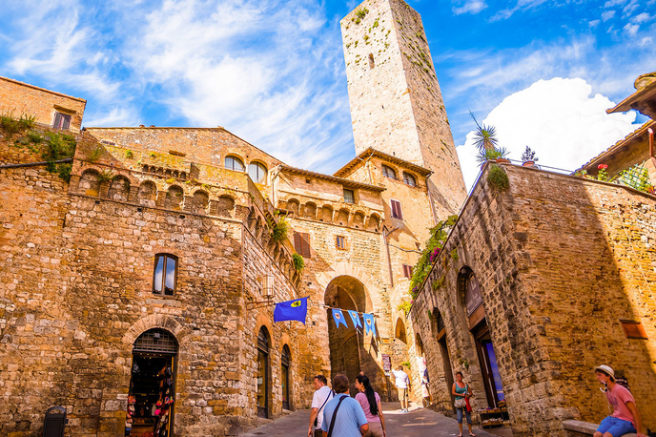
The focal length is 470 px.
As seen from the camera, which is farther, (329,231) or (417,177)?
(417,177)

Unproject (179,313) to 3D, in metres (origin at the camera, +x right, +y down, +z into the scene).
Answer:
(-4.04, 2.58, 12.75)

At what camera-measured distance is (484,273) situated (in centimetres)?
1018

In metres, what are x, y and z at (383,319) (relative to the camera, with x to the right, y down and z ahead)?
(2.81, 5.07, 23.57)

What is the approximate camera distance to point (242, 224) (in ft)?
48.9

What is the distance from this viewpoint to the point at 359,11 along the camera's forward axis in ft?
127

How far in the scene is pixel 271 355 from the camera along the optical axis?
15580 mm

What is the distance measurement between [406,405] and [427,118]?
73.1 feet

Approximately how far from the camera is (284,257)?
18825 millimetres

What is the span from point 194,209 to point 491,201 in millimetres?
8847

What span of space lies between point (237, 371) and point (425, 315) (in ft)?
21.9

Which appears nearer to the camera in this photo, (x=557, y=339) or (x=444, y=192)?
(x=557, y=339)

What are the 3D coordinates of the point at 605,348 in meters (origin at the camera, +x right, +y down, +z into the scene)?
(5.06, 2.37, 8.51)

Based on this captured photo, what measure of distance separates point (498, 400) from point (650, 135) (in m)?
8.63

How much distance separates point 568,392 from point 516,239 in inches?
111

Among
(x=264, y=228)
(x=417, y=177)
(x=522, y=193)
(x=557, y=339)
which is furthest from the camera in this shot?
(x=417, y=177)

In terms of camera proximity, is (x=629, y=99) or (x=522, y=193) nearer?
(x=629, y=99)

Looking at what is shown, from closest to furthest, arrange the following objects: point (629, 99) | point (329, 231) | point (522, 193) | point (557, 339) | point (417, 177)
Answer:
point (629, 99)
point (557, 339)
point (522, 193)
point (329, 231)
point (417, 177)

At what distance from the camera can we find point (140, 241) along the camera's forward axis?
43.3 ft

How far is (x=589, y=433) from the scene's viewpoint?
21.5ft

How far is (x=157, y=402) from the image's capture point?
12.2 metres

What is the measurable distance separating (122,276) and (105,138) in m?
13.0

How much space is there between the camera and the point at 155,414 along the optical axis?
12131 mm
